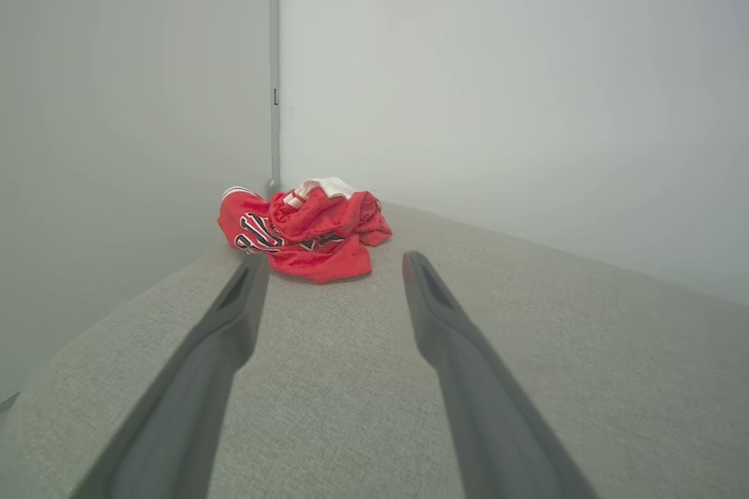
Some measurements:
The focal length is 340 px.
To fit around the garment seen at 313,226, the fingers should spread 101 millimetres.
Judging from the image, the garment seen at 313,226 is about 187 millimetres long.
Between the garment seen at 313,226 and the grey cushion seen at 650,364, the distance is 317 millimetres.
